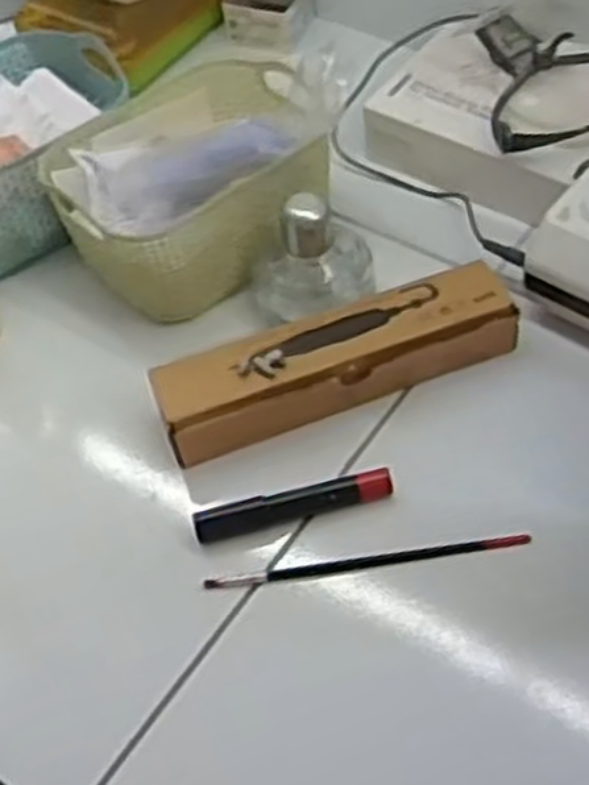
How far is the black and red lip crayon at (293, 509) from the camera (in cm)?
57.1
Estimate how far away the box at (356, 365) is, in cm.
61.7
